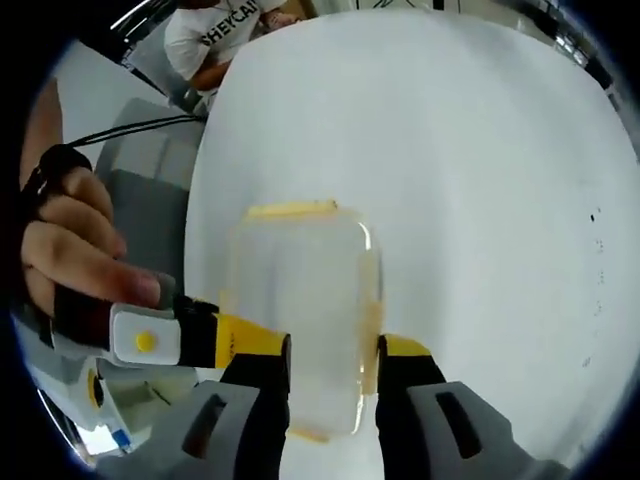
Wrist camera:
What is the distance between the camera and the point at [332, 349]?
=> About 189 mm.
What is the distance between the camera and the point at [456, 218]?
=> About 170 mm.
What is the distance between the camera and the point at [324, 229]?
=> About 204 mm.
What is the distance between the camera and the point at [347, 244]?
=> About 196 mm.
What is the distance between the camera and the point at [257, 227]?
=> About 227 mm.
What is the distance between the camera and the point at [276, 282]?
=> About 213 mm.
